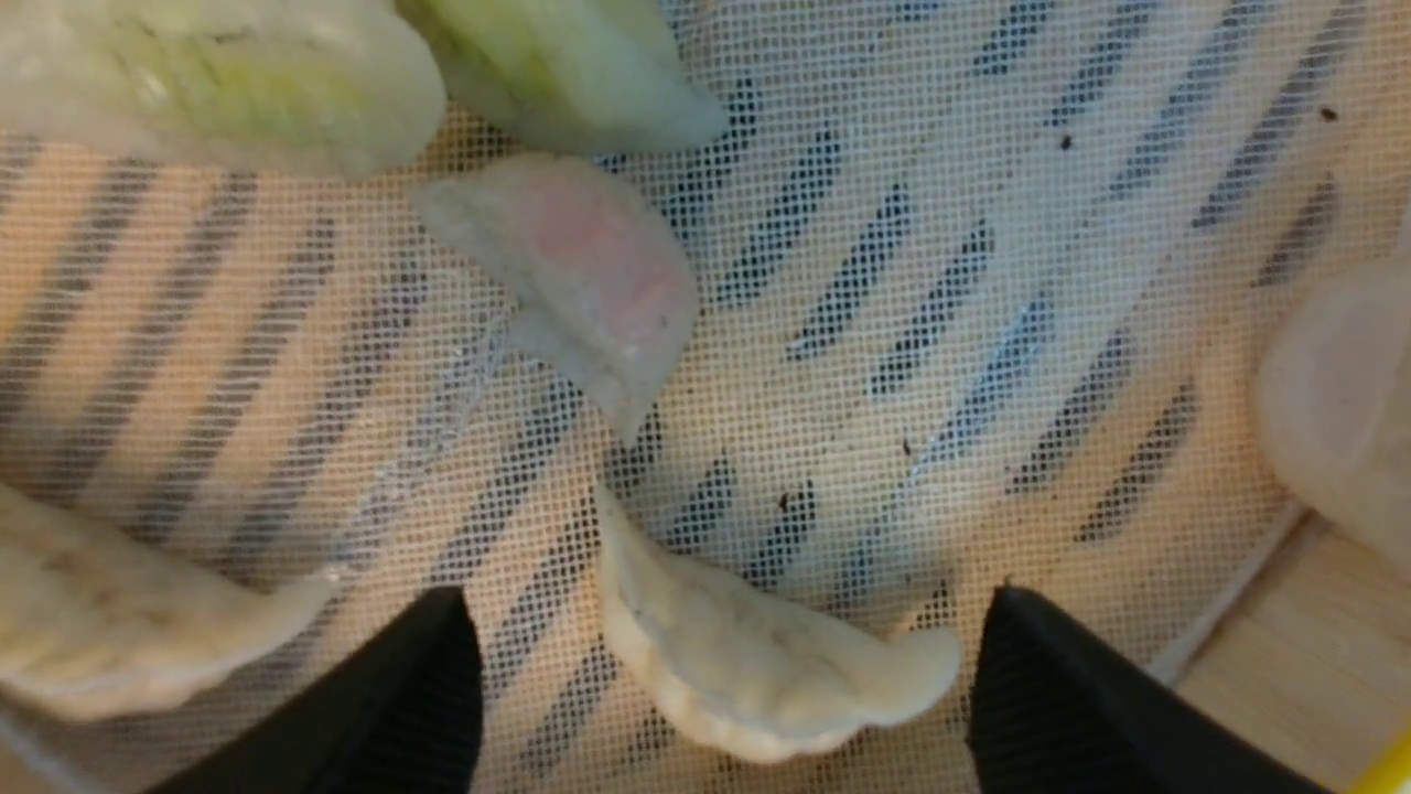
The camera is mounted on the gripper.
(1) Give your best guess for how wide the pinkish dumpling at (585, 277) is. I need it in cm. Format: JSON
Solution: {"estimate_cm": 2.5}
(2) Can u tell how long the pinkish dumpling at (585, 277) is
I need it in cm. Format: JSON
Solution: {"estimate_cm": 3.6}
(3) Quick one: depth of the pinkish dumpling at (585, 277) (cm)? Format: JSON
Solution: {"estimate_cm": 13.1}
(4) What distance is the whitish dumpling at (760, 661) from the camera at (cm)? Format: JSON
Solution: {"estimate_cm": 13.8}
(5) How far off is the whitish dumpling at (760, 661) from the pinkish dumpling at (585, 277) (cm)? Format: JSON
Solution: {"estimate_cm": 5.8}
